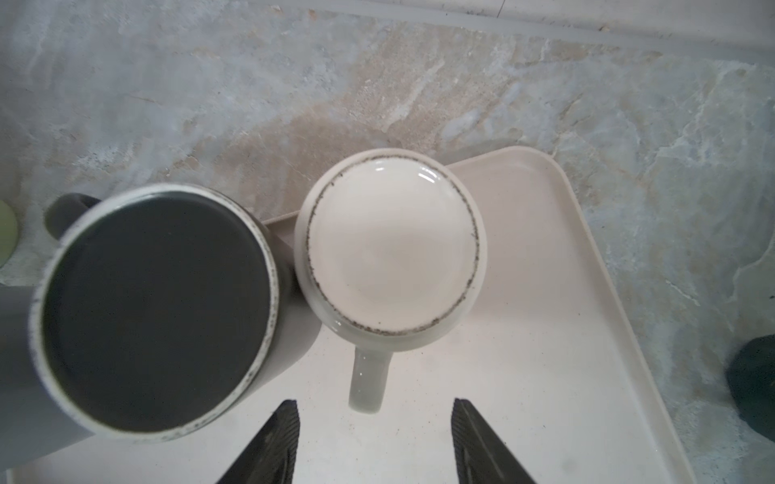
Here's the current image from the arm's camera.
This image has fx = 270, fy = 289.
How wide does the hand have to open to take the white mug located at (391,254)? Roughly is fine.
8 centimetres
